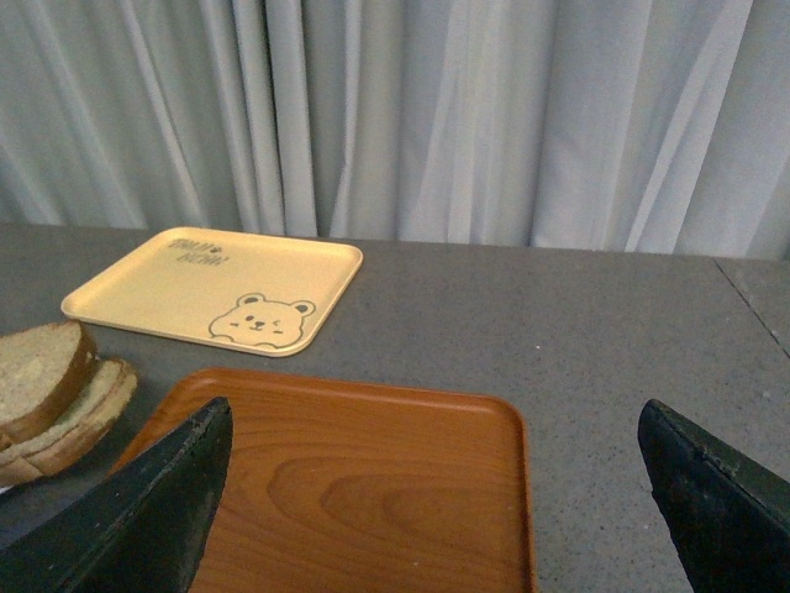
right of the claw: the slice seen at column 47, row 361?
no

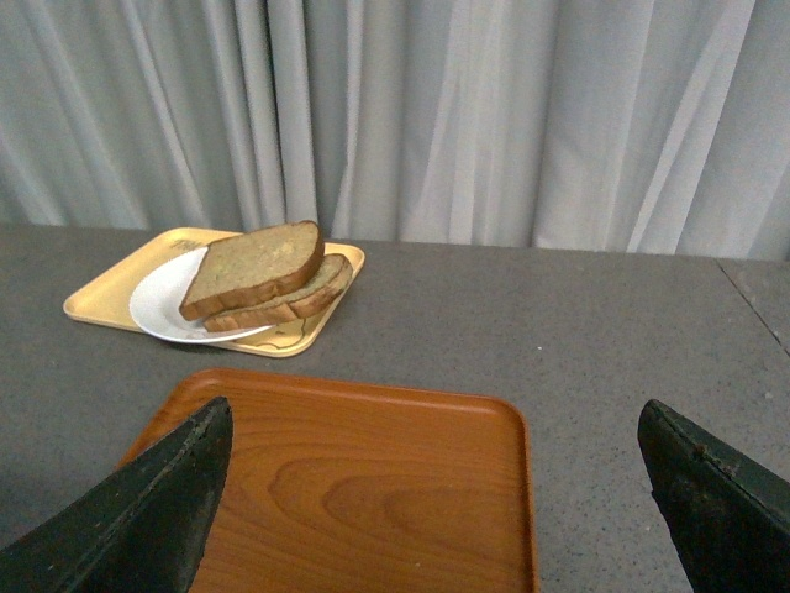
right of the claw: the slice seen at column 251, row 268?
no

